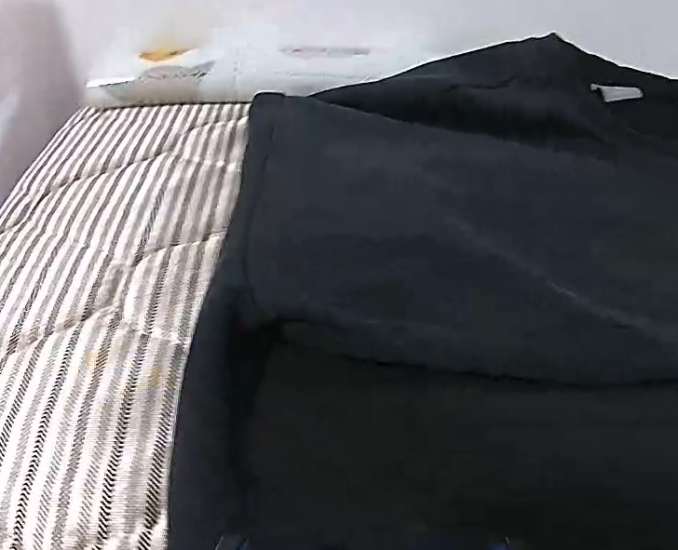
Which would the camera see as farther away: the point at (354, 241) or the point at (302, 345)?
the point at (354, 241)
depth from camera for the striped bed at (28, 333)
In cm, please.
about 22.4 cm
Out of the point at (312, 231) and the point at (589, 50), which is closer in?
the point at (312, 231)
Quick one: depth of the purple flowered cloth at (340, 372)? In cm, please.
I can't answer that: there isn't a purple flowered cloth in the photo.
